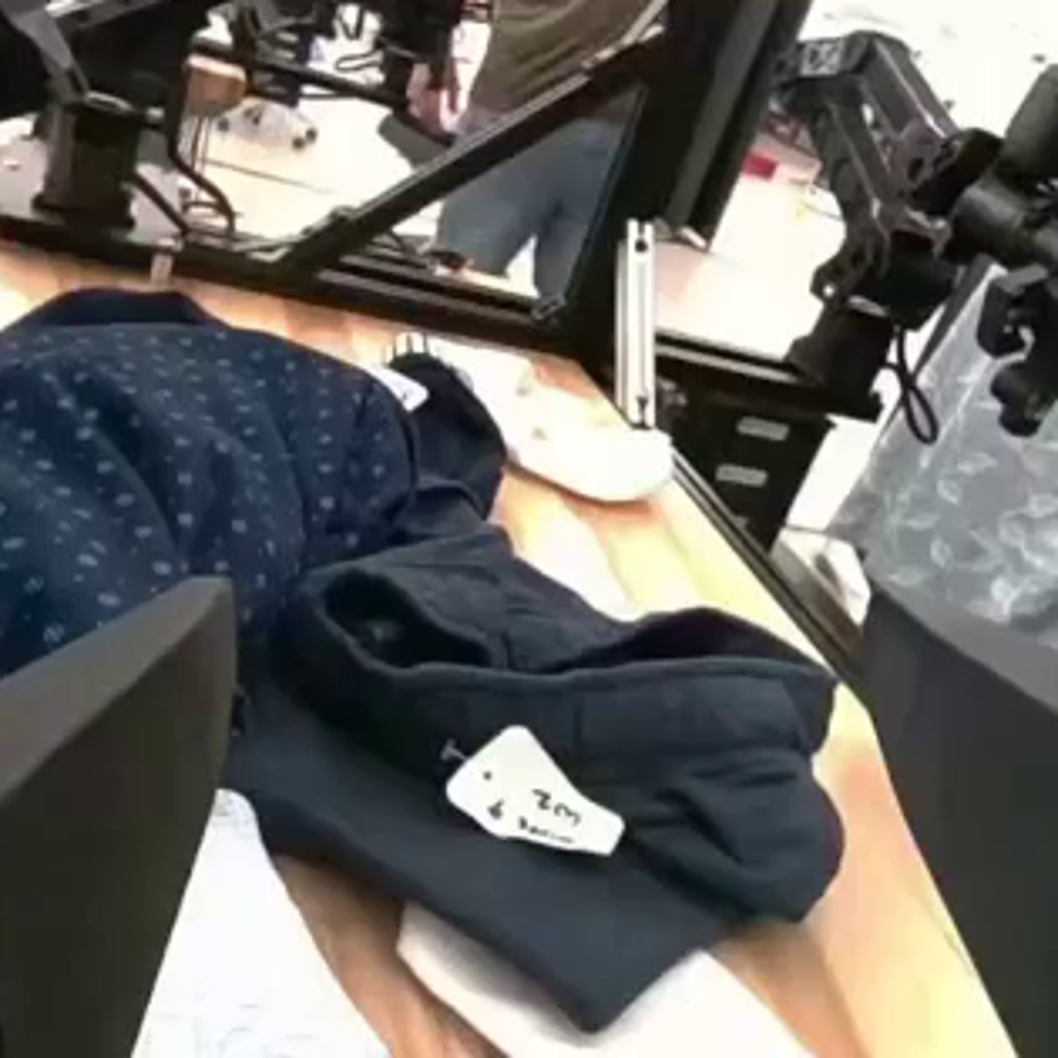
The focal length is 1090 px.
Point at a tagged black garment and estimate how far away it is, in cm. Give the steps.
Location: (549, 757)
Edges: (309, 577), (827, 882)
Span in pixels = √((827 - 309)² + (882 - 577)²) = 601 px
Physical span ≈ 19.3 cm
Depth = focal length · physical span / span in pixels = 1090 · 19.3 / 601 = 35.0 cm
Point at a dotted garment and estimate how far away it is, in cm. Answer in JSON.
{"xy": [15, 488], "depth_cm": 31.8}
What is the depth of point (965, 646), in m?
0.089
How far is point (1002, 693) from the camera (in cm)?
8.3
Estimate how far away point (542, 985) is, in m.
0.293
